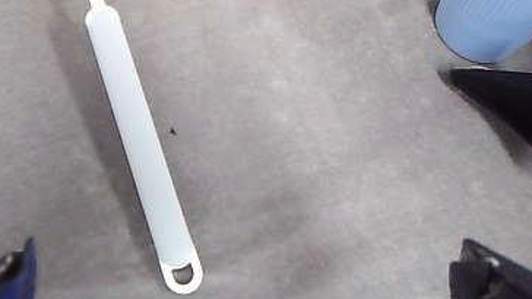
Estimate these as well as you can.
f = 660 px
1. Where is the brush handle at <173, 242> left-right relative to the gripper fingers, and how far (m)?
left 0.038
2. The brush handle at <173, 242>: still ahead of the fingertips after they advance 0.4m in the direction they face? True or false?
false
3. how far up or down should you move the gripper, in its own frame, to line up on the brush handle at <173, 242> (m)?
down 0.101
